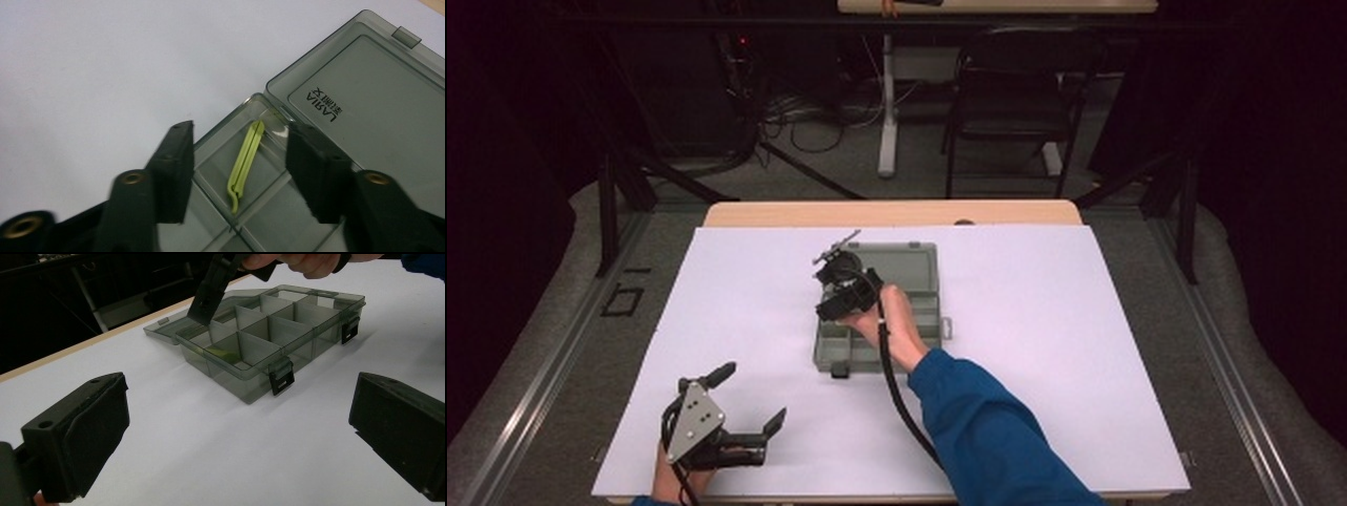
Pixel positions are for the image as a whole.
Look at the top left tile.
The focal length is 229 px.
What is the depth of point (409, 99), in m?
0.17
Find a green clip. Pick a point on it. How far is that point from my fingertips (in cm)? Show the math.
Where the fingertips would meet: at (240, 138), depth ≈ 11.2 cm
Green clip: at (245, 160), depth ≈ 16.5 cm
Forward = object depth - fingertip depth = 16.5 - 11.2 = 5.3 cm
Right of the fingertips ≈ 0.8 cm
Down from the fingertips ≈ 1.8 cm
Straight-line distance = √(forward² + right² + down²) = √(5.3² + 0.8² + 1.8²) = 5.7 cm
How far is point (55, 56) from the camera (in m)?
0.21
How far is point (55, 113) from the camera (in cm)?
18.8
